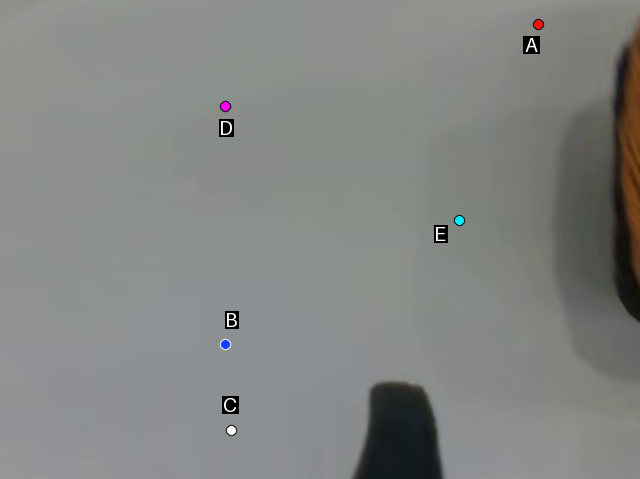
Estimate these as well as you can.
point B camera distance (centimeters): 63.9
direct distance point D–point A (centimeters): 24.1
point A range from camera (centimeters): 71.1
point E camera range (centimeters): 66.1
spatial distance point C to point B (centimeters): 5.7
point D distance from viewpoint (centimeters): 70.1
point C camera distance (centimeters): 61.9
